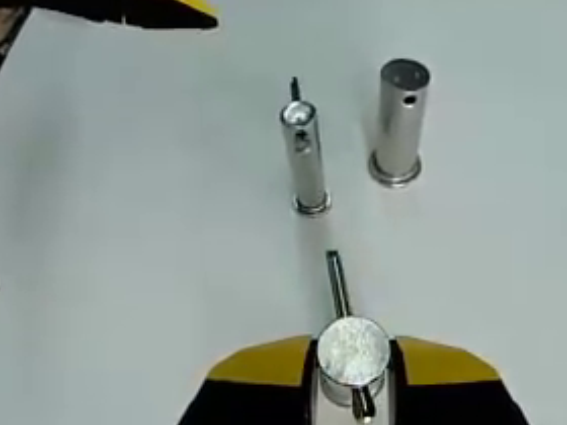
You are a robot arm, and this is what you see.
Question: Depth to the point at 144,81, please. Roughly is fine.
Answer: 27 centimeters

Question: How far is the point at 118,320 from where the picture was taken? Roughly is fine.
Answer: 19 centimeters

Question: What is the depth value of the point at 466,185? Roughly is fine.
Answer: 20 centimeters

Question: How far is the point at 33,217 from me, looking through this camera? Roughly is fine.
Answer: 22 centimeters

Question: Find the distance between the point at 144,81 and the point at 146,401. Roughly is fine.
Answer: 20 centimeters

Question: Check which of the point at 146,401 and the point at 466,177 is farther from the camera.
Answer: the point at 466,177

